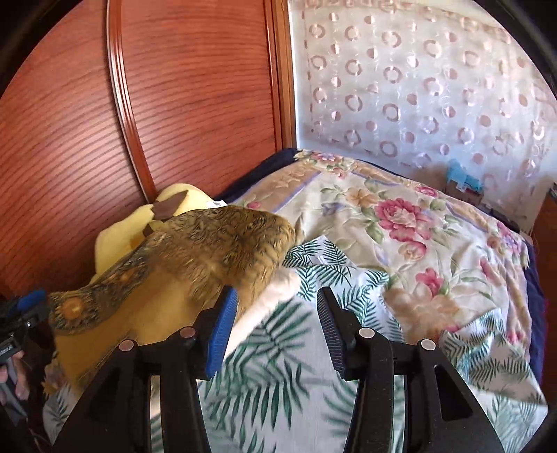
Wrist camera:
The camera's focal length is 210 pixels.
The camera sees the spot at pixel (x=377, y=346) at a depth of 0.061m.
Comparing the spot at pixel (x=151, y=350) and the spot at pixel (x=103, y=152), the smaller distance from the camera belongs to the spot at pixel (x=151, y=350).
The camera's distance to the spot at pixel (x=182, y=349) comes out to 0.061m.
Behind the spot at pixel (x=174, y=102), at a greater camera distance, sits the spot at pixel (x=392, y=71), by 0.262m.
